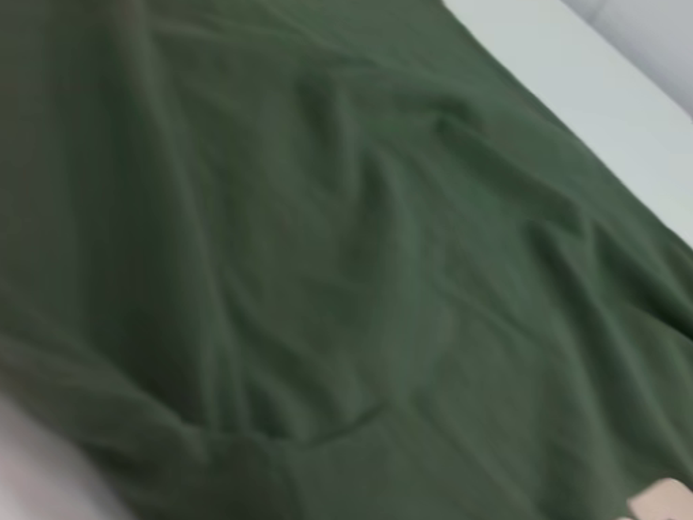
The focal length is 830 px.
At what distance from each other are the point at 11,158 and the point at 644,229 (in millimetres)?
374

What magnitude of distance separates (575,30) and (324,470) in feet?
2.48

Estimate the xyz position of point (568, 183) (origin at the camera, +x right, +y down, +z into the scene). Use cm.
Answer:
(13.1, -4.5, 49.3)

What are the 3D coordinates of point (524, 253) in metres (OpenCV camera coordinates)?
(0.086, -0.003, 0.399)

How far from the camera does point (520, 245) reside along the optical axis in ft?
1.33

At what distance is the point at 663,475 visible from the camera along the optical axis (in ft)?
1.03

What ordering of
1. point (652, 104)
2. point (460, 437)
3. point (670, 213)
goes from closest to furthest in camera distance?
1. point (460, 437)
2. point (670, 213)
3. point (652, 104)

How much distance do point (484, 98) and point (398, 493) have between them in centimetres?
31.8

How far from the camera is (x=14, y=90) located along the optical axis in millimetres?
292

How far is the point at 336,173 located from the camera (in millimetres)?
363

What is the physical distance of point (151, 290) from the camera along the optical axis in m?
0.23

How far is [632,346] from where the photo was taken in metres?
0.38

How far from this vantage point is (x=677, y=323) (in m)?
0.41

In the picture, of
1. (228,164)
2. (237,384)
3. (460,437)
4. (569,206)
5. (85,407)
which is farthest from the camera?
(569,206)

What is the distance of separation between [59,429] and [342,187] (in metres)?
0.18

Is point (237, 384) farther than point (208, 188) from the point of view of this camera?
No

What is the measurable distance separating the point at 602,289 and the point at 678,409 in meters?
0.07

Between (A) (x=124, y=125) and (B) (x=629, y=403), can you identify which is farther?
(B) (x=629, y=403)

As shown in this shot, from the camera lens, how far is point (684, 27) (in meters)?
0.89

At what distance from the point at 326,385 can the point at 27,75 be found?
6.26 inches

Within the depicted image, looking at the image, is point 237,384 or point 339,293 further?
point 339,293

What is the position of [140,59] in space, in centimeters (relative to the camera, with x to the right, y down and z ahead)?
(-7.8, -7.6, 32.0)

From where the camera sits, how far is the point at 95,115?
298 millimetres
